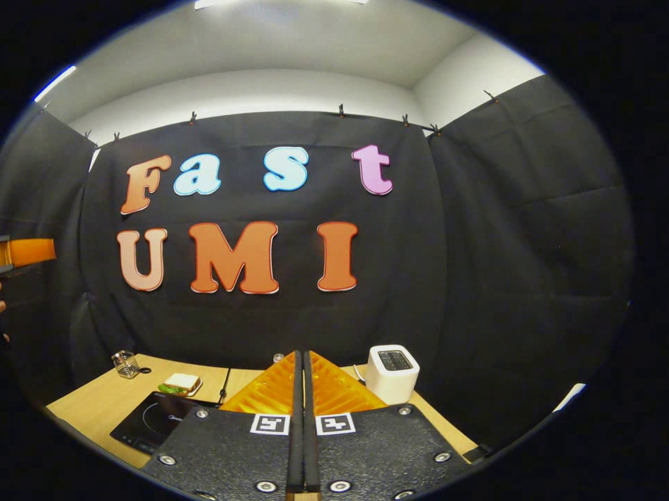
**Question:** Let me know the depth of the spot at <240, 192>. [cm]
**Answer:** 74.5

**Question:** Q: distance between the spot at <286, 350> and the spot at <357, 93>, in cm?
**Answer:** 165.9

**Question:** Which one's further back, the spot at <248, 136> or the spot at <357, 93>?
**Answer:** spot at <357, 93>

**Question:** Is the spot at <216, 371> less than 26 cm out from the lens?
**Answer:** no

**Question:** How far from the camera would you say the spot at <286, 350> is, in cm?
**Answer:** 78.0

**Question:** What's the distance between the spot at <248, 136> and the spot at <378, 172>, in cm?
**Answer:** 57.5

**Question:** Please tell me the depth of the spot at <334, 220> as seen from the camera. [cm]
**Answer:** 83.7

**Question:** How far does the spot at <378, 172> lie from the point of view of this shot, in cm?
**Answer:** 89.9

